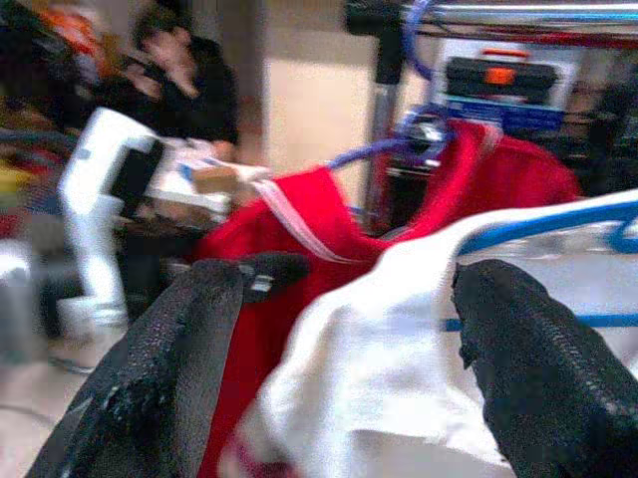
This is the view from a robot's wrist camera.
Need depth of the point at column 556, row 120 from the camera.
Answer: Somewhere near 923 mm.
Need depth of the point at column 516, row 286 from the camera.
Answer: Somewhere near 82 mm.
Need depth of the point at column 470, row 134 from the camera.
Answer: Somewhere near 310 mm.
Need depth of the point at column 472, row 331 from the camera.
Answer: Somewhere near 94 mm.
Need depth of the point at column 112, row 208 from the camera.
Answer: Somewhere near 205 mm.
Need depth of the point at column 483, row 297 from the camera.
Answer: Somewhere near 90 mm.
